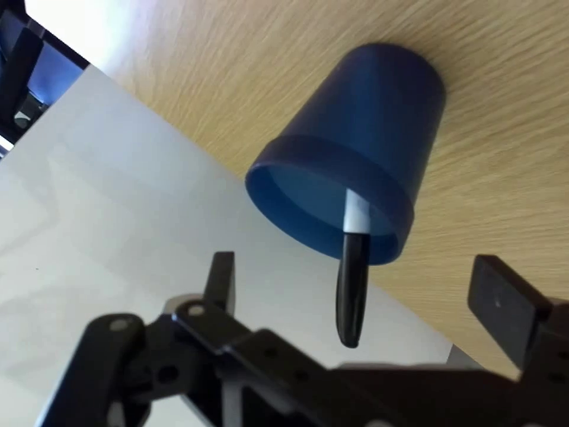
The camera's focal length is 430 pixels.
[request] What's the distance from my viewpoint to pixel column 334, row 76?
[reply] About 20.4 cm.
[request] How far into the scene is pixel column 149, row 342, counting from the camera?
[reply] The depth is 10.9 cm.
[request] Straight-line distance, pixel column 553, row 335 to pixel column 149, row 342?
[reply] It comes to 9.5 cm.
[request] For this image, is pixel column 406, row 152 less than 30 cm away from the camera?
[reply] yes
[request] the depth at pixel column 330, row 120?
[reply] The depth is 17.6 cm.
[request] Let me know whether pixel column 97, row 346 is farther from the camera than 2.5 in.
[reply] yes
